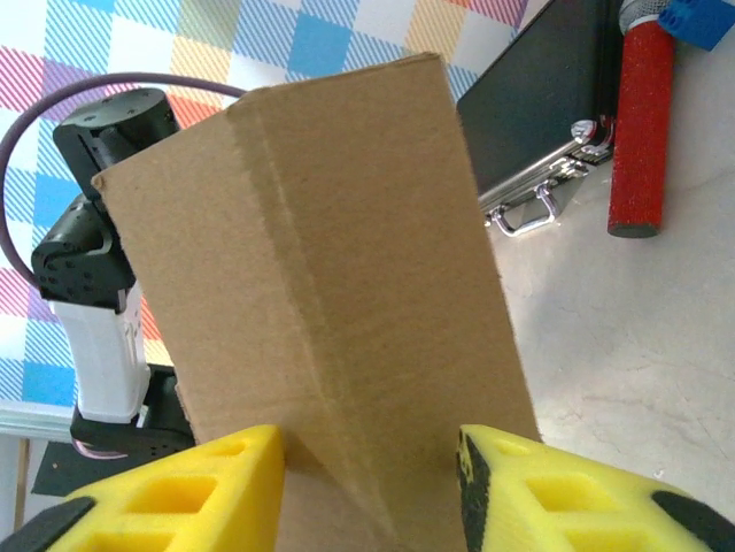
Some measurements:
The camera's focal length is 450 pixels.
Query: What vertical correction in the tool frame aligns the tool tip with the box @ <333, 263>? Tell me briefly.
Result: Estimate: 37 millimeters up.
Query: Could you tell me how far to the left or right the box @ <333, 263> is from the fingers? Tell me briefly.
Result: Roughly 7 millimeters left.
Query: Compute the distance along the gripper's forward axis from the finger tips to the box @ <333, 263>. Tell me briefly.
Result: 10 millimeters along the approach axis.
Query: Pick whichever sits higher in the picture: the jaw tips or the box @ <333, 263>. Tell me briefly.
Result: In the picture, the box @ <333, 263> appears higher than the jaw tips.
